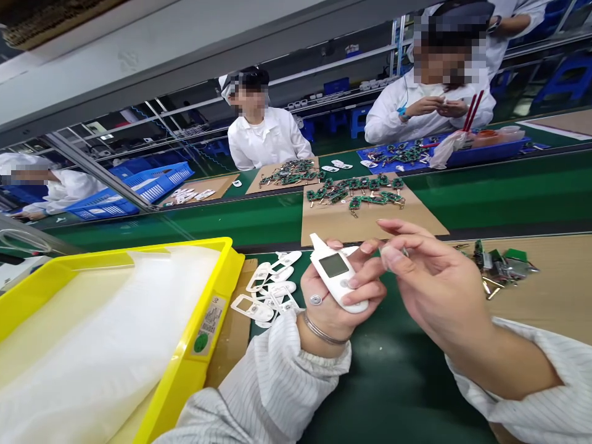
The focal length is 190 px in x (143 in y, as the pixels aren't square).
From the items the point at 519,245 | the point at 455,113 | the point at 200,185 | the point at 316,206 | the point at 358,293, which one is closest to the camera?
the point at 358,293

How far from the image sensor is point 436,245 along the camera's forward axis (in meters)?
0.171

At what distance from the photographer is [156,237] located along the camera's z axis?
1096 mm

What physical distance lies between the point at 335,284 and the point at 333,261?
31mm

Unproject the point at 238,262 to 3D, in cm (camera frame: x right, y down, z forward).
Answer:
(-13.3, 12.3, 44.6)

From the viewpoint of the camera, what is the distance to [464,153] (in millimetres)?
573

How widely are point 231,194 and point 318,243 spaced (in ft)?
2.411

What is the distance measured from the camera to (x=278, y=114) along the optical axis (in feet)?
3.310

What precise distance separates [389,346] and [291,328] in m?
0.180

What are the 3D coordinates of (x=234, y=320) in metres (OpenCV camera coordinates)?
(-0.116, 0.248, 0.365)

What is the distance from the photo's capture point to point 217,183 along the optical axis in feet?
3.265

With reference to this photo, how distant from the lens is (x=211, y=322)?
33.4cm

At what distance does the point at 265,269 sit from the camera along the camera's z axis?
0.438 m

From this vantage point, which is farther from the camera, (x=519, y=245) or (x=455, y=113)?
(x=455, y=113)

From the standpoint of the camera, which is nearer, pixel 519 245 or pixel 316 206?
pixel 519 245

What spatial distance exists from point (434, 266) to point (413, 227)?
0.179ft

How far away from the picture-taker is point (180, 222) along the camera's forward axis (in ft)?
3.351

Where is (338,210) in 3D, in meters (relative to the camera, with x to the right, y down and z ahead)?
(0.118, -0.044, 0.541)

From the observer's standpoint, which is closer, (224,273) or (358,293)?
(358,293)

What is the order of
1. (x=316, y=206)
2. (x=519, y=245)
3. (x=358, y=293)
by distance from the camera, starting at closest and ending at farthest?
(x=358, y=293)
(x=519, y=245)
(x=316, y=206)

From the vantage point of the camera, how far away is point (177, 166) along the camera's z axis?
1204mm

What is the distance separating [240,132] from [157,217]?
74.7 cm

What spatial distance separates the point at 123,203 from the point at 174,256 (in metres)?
0.702
